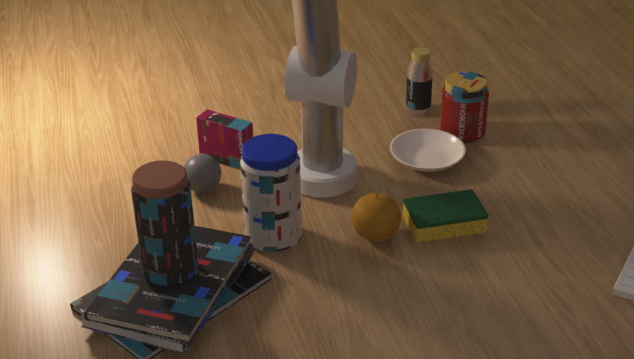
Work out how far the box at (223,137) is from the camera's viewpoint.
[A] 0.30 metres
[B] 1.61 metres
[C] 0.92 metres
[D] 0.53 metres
B
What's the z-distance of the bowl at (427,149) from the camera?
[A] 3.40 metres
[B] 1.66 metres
B
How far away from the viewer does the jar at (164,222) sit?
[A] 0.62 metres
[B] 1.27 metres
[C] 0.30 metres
B
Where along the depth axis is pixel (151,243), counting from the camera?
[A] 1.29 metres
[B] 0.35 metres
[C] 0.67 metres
A
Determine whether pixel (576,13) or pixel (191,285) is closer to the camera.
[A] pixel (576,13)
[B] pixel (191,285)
B
